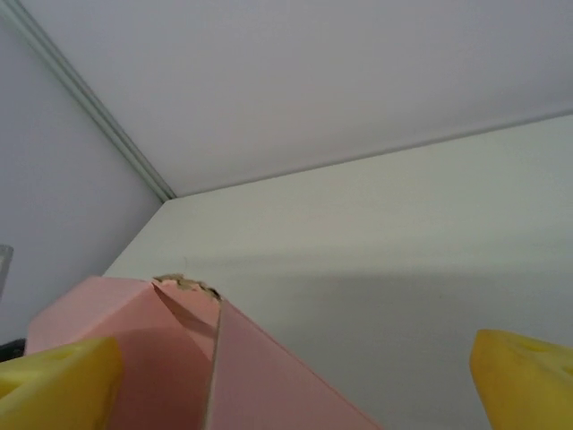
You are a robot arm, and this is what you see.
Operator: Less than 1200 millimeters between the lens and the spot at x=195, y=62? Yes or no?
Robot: Yes.
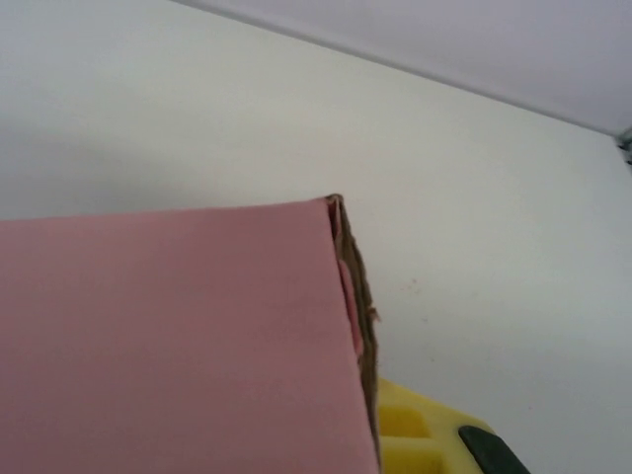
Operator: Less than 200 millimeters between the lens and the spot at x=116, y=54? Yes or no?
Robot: No.
